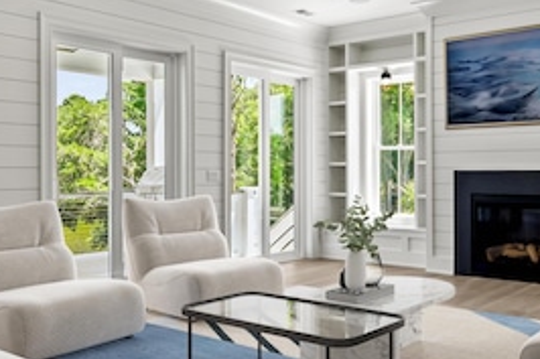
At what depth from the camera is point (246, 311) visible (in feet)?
10.7

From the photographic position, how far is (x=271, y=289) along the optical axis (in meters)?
4.95

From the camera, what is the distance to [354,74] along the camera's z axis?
777cm

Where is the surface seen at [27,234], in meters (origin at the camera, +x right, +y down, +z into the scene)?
(-1.54, 0.35, 4.32)

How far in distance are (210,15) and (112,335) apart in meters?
3.57

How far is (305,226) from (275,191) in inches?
24.0

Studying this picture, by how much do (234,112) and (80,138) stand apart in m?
1.86

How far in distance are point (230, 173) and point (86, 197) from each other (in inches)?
60.5

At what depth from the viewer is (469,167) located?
647 centimetres

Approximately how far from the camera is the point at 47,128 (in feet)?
17.1

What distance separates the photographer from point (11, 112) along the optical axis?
5026 millimetres

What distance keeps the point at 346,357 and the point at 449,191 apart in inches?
145

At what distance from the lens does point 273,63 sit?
23.5 feet

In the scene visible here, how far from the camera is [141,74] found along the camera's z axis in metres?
6.12

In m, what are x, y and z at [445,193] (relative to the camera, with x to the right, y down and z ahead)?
(1.86, 0.15, 6.66)

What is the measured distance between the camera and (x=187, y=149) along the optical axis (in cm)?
624

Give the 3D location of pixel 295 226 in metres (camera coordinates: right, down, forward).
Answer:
(0.33, 0.55, 7.67)

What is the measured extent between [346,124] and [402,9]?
5.08 feet
